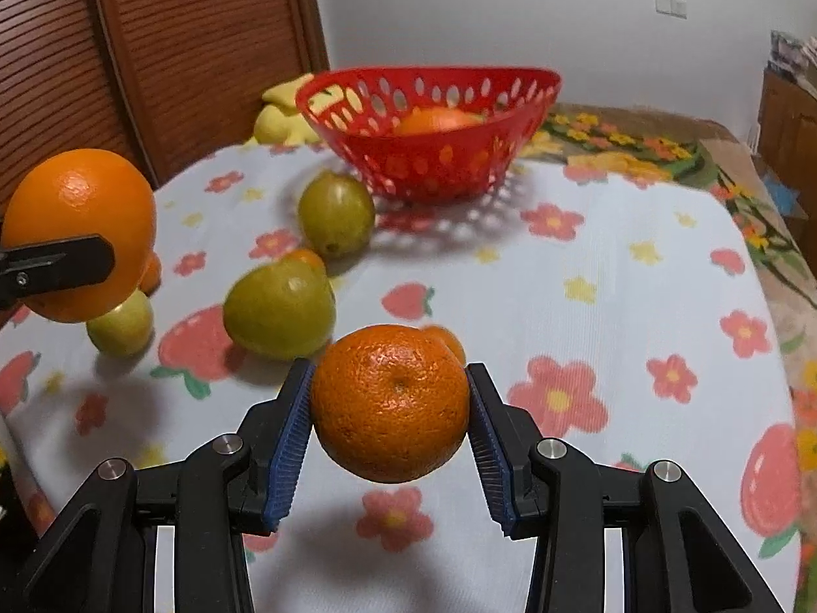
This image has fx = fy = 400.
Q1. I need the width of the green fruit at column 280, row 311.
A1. 6.2cm

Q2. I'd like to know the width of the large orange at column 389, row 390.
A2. 4.0cm

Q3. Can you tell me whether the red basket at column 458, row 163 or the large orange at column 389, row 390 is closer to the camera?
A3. the large orange

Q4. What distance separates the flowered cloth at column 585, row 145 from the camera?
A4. 102.6cm

